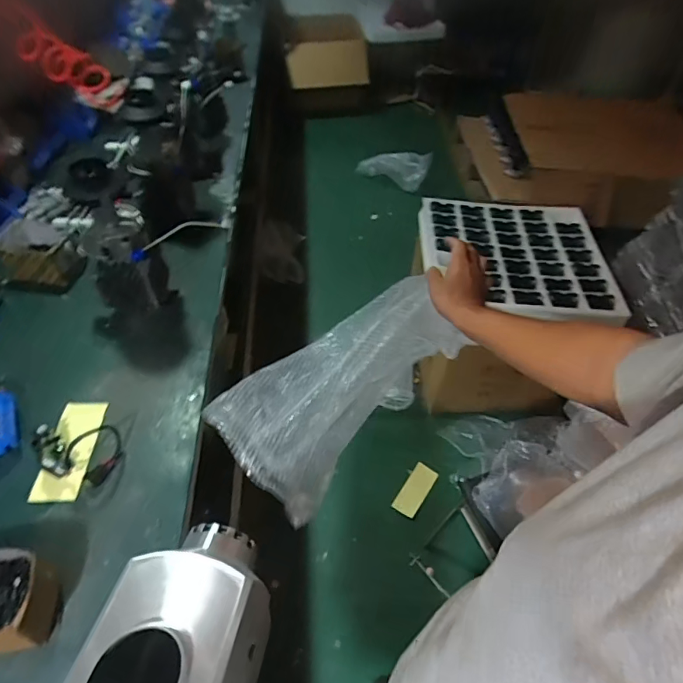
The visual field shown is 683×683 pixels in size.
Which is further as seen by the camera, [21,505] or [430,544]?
[430,544]

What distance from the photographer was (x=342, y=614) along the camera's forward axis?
4.283ft

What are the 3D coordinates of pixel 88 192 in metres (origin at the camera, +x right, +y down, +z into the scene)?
(-0.454, -0.267, 0.827)

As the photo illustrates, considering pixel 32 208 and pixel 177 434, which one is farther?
pixel 32 208

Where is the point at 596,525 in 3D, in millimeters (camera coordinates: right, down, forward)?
(128, 92, 232)

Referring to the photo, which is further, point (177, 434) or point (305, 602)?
point (305, 602)

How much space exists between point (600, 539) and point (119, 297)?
0.97m

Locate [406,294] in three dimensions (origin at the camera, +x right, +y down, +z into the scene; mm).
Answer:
(117, -84, 827)

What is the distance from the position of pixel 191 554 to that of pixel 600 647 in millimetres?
382

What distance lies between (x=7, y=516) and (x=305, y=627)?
0.85 metres

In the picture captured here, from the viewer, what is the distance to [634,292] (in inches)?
50.52

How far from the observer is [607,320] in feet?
4.08

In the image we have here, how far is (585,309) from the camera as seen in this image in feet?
4.04

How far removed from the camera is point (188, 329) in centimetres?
102.9

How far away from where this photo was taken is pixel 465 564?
1.37 meters

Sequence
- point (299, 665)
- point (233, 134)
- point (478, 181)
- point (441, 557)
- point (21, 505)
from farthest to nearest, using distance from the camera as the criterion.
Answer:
point (478, 181) → point (233, 134) → point (441, 557) → point (299, 665) → point (21, 505)

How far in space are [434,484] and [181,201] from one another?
1.15m

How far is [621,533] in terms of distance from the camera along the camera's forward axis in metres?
0.21

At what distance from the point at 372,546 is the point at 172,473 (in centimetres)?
79.5

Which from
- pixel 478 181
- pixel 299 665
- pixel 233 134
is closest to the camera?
pixel 299 665

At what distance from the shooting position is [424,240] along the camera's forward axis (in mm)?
1512

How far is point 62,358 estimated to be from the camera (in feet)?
3.13

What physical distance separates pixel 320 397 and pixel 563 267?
100.9 cm
